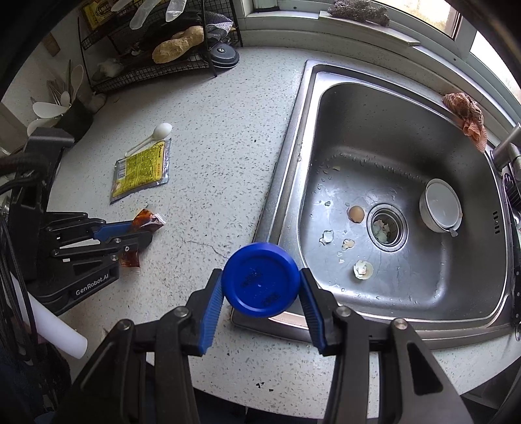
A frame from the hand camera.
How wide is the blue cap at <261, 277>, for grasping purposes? About 39 millimetres.
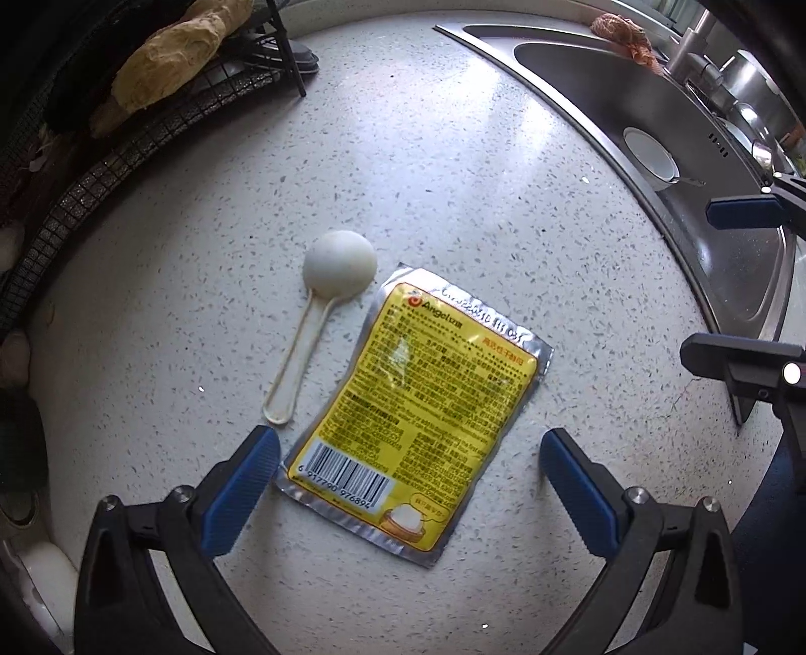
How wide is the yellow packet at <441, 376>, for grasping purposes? About 59 millimetres.
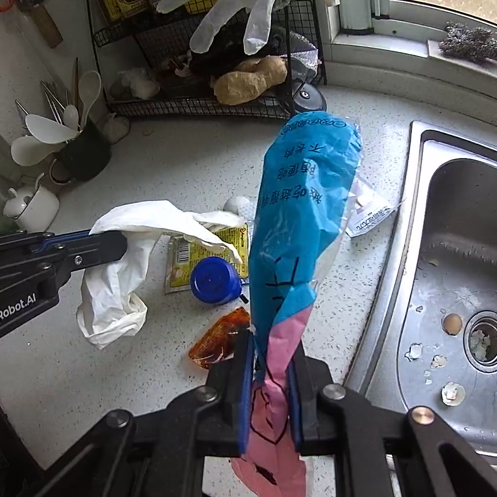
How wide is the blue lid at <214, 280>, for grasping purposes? About 44 millimetres.
